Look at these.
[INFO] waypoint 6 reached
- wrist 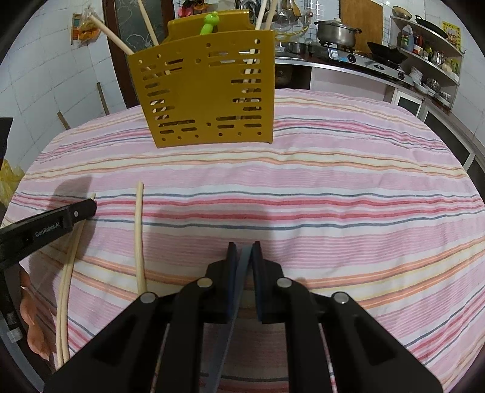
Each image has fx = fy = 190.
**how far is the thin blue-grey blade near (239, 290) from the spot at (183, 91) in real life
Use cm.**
19cm.

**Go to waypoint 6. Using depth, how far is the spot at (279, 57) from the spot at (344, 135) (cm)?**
80cm.

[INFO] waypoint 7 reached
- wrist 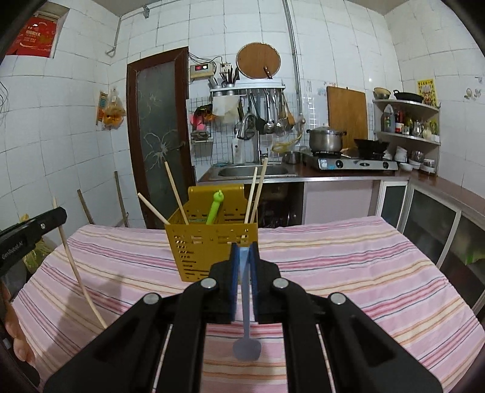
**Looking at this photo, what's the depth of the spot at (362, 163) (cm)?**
105cm.

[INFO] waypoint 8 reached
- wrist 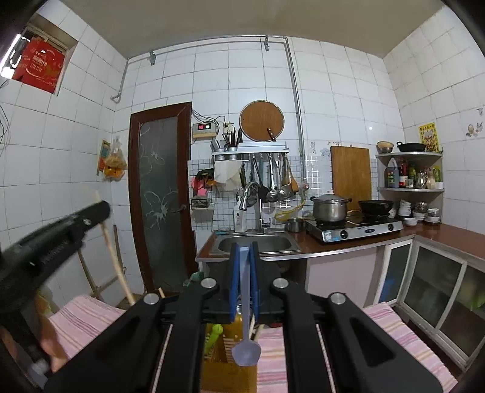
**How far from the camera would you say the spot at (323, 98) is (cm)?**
144cm.

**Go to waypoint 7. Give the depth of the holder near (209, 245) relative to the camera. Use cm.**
29cm.

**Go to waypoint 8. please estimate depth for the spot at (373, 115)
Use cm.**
144cm.

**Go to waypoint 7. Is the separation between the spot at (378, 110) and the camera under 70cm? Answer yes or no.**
No.

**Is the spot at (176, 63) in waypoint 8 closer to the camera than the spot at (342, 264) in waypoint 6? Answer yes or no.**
No.

